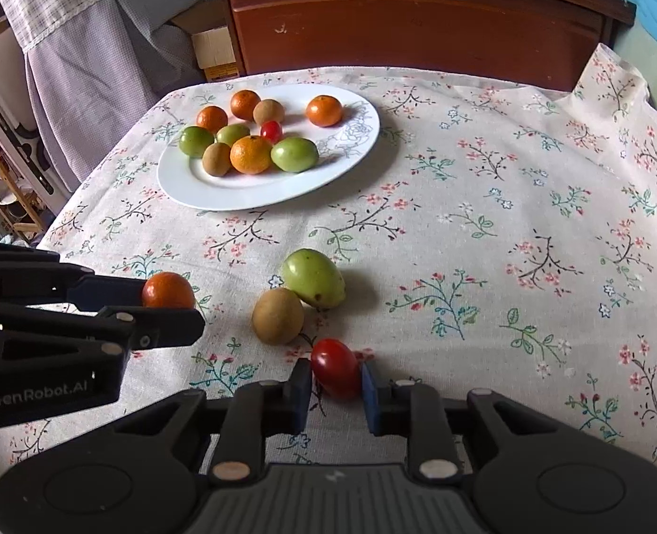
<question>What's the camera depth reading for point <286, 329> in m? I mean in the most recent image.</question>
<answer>0.18 meters</answer>
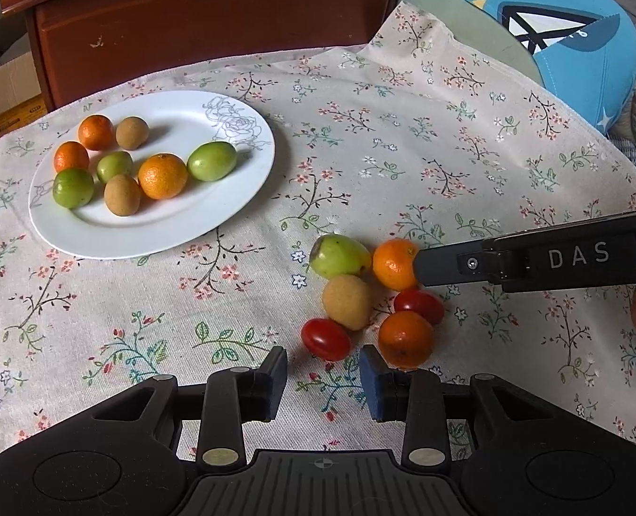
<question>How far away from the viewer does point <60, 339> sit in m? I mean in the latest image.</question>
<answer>0.16 meters</answer>
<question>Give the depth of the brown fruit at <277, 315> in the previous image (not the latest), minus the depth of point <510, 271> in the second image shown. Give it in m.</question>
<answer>0.07 meters</answer>
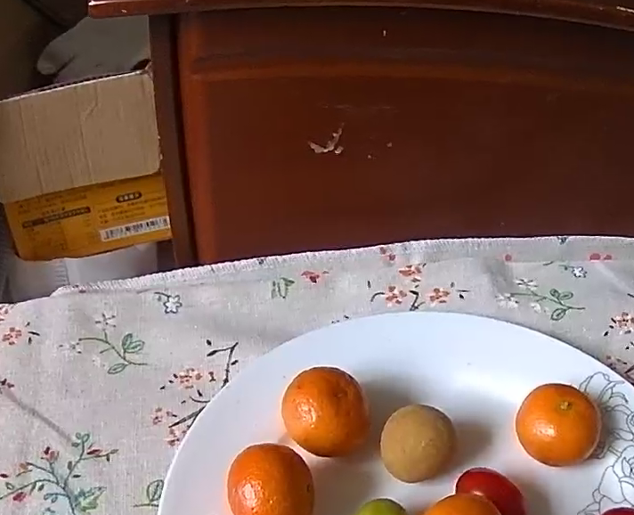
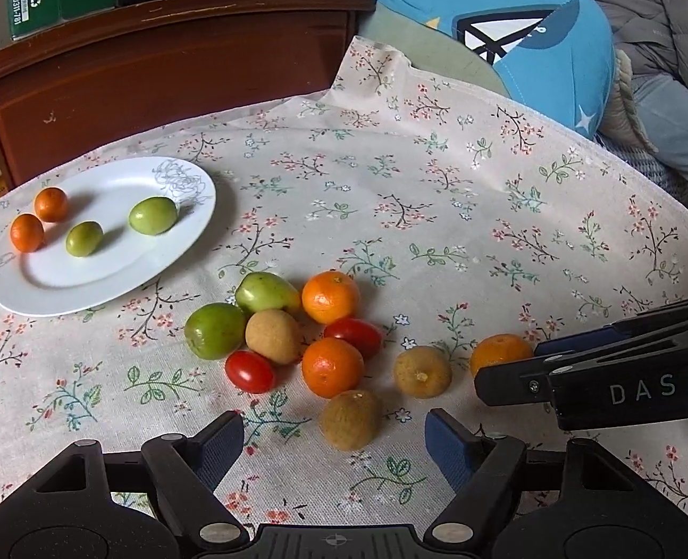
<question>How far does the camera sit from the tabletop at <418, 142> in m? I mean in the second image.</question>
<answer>0.33 meters</answer>
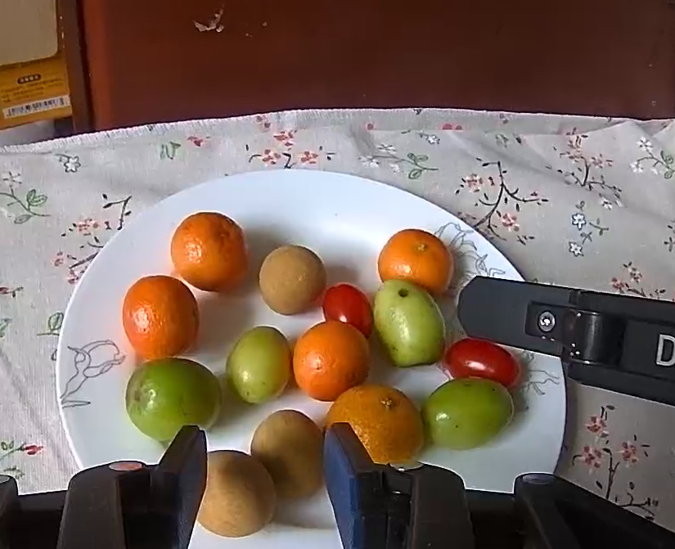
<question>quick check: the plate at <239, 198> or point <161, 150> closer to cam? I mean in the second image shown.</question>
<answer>The plate at <239, 198></answer>
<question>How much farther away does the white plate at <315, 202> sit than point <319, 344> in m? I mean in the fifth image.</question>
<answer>0.08 meters</answer>
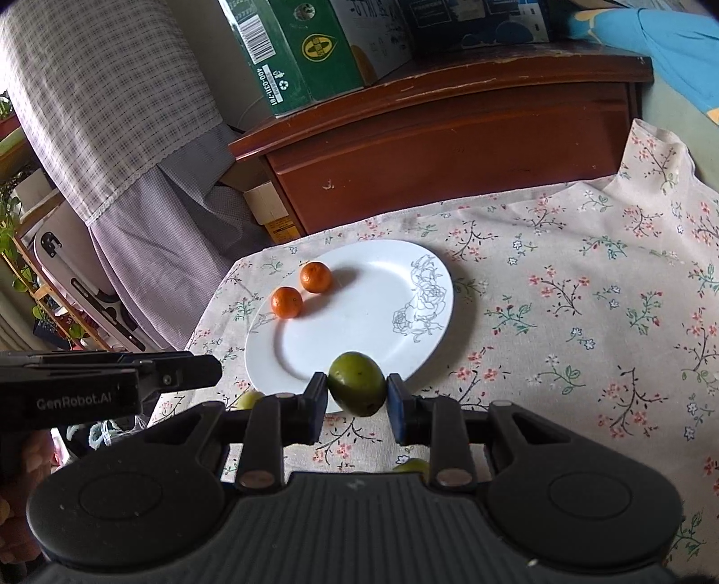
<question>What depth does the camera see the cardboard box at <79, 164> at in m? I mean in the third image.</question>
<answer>0.42 meters</answer>
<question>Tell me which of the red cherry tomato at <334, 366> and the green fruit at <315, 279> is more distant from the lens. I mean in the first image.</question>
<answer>The green fruit</answer>
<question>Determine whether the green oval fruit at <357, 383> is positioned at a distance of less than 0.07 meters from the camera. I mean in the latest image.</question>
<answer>No</answer>
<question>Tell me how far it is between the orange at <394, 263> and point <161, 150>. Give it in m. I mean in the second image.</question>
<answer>0.21 meters</answer>
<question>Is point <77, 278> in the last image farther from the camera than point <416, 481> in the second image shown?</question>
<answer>Yes</answer>
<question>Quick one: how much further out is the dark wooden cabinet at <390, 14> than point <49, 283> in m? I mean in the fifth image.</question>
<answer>0.05 meters</answer>
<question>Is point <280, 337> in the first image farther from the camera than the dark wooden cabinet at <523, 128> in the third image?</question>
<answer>No</answer>
